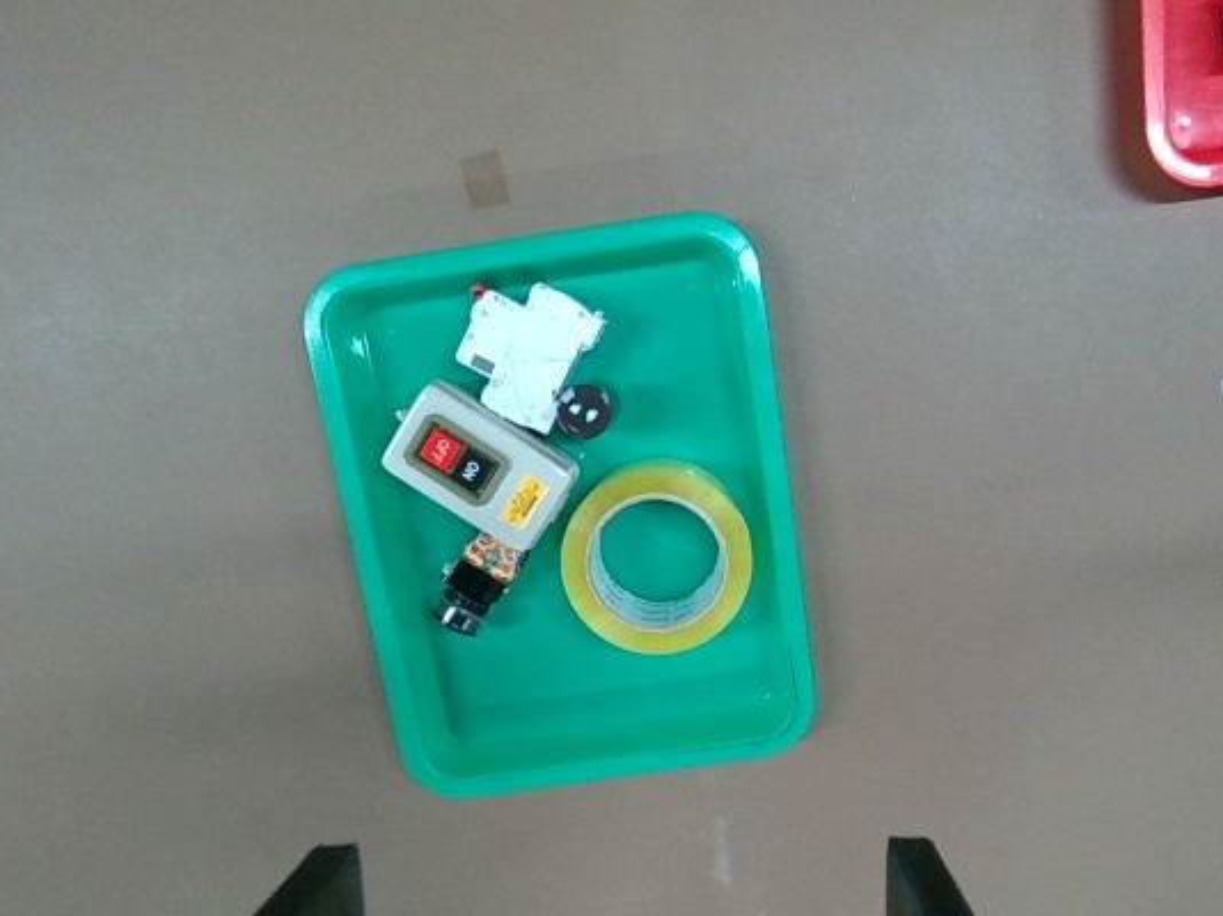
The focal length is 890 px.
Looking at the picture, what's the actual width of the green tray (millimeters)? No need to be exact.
~264 millimeters

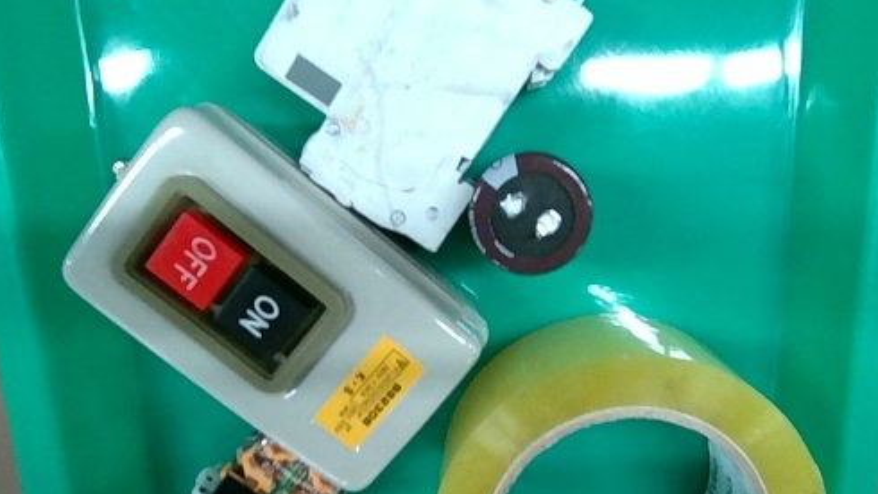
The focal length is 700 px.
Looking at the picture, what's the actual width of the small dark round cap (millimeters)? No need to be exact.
~30 millimeters

